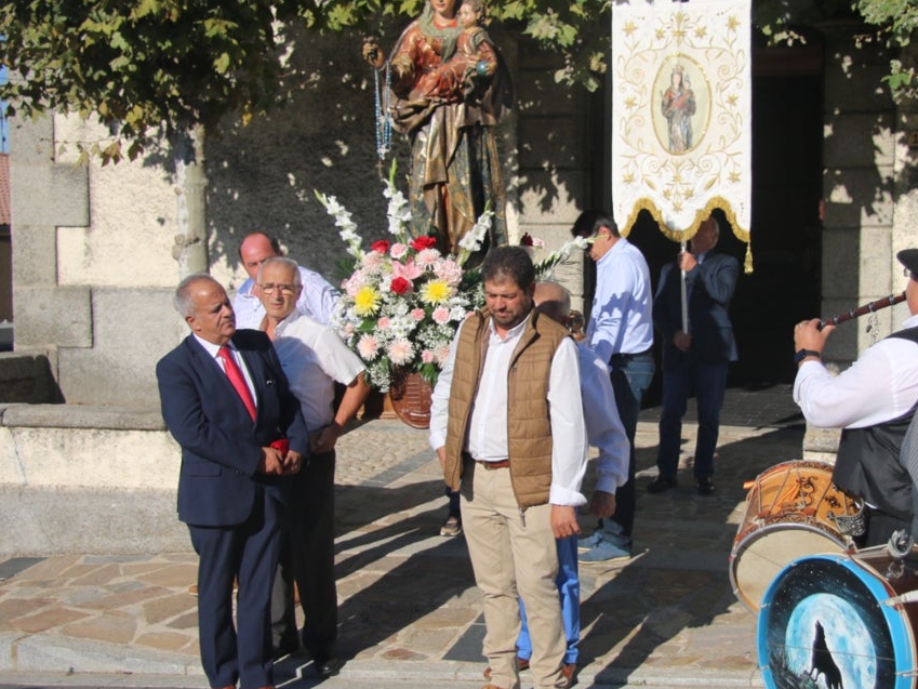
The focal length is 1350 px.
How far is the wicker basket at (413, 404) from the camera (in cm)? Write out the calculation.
Edges: (413, 371), (413, 428)
Actual size ≈ 29.4 cm
Size in pixels = 428 − 371 = 57 px
Distance = focal length × actual size ÷ size in pixels = 1350 × 29.4 ÷ 57 = 696.3 cm
